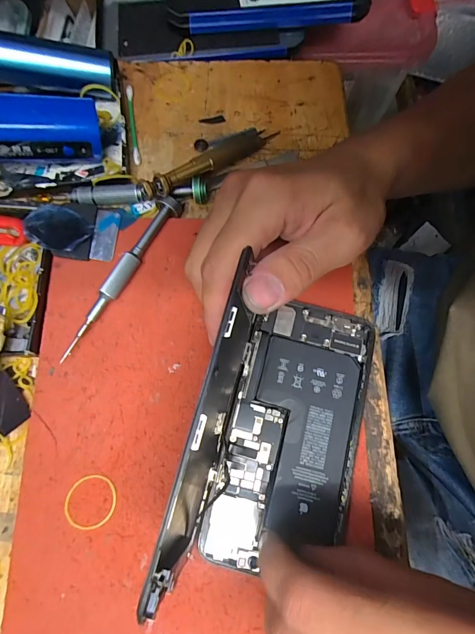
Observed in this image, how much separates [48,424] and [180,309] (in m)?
0.10

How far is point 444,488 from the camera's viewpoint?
0.34 metres

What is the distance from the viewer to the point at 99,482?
0.20 meters

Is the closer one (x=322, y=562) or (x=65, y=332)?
(x=322, y=562)

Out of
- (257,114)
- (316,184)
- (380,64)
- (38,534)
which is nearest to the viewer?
(316,184)

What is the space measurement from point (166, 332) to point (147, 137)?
0.16 meters

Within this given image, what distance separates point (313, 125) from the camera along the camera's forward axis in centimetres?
27.4

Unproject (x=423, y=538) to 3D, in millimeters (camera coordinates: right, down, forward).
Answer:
(165, 197, 308)

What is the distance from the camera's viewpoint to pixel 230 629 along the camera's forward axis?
18.7 cm

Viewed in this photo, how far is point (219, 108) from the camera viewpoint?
27.4 cm

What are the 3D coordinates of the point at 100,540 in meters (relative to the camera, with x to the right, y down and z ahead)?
(-0.077, 0.126, 0.196)

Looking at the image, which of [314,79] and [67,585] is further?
[314,79]

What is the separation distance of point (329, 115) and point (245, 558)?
0.31m

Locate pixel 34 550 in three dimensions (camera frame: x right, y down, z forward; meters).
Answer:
(-0.114, 0.130, 0.194)

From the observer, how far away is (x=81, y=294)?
0.759ft

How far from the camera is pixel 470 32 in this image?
410mm

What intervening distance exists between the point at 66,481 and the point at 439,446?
0.34 metres

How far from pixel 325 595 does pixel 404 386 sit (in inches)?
11.70

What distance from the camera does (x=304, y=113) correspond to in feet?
0.91

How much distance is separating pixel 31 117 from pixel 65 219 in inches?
2.49

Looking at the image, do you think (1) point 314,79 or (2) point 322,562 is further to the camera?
(1) point 314,79

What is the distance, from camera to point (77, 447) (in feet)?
0.68

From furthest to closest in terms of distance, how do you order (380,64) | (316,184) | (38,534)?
(380,64)
(38,534)
(316,184)
